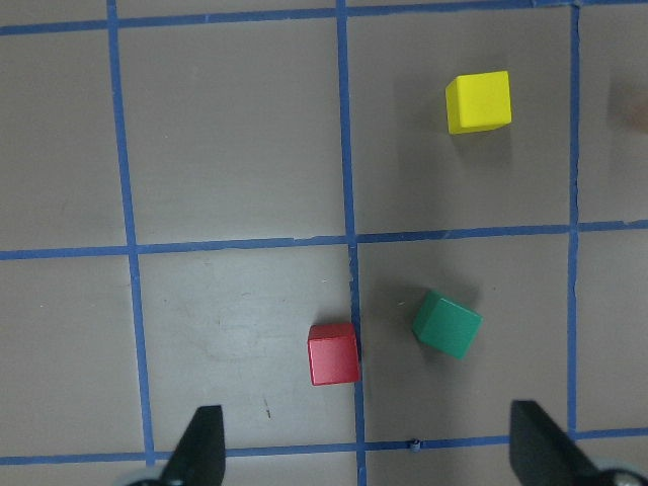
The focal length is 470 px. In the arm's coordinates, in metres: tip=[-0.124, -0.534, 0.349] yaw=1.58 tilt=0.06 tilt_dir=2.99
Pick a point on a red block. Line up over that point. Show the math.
Red block: pixel (331, 341)
Spot straight below the gripper: (338, 279)
Error right in the image ~ -0.010 m
Error up in the image ~ -0.056 m
Image right, in the arm's axes = (cos(yaw), sin(yaw)) = (cos(1.58), sin(1.58)) = (-0.009, 1.000)
Image up, in the arm's axes = (-sin(yaw), cos(yaw)) = (-1.000, -0.009)
Move = error right * image right + error up * image up = -0.010 * (-0.009, 1.000) + (-0.056) * (-1.000, -0.009) = (0.056, -0.009) m
New position = tip + move = (-0.124, -0.534) + (0.056, -0.009) = (-0.068, -0.543) m
Distance to move = sqrt(0.056**2 + (-0.009)**2) = 0.057 m
Lined up already (within 0.02 m)? 0.057 >= 0.02, so no
